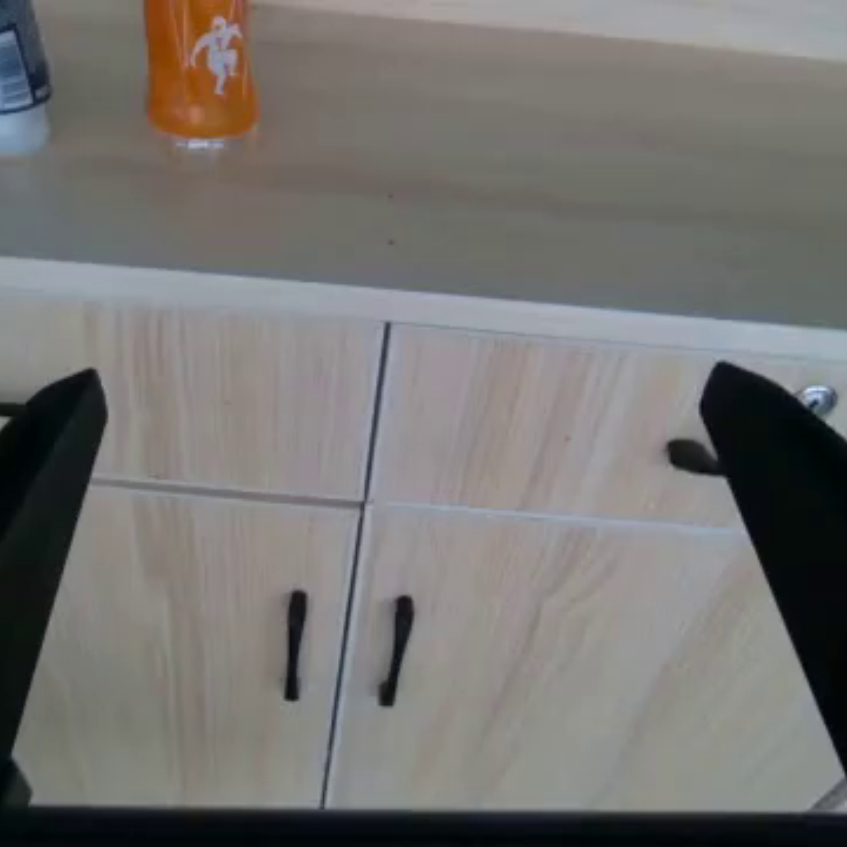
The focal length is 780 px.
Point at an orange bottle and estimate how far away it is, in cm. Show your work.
Location: (201, 90)
Opposite edges: (149, 73), (250, 69)
Size in the image = sqrt((250 - 149)^2 + (73 - 69)^2) = 101 px
Actual size ≈ 5.8 cm
Depth = focal length * actual size / size in the image = 780 * 5.8 / 101 = 44.8 cm
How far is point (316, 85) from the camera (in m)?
0.55
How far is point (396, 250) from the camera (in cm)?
40.8
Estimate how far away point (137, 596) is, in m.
0.56
